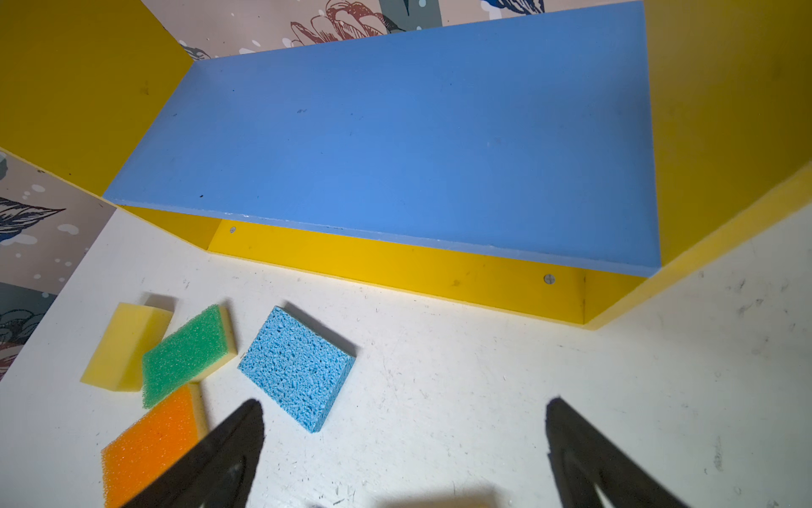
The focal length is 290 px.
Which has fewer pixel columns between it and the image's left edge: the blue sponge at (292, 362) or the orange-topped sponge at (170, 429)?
The orange-topped sponge
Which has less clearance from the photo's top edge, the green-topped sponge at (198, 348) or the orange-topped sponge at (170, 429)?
The green-topped sponge
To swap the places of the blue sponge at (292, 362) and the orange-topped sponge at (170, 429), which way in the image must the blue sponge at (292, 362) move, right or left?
Left
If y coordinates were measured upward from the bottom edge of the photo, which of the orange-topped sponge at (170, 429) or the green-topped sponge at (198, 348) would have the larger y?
The green-topped sponge
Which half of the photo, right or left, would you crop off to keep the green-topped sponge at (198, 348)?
Right
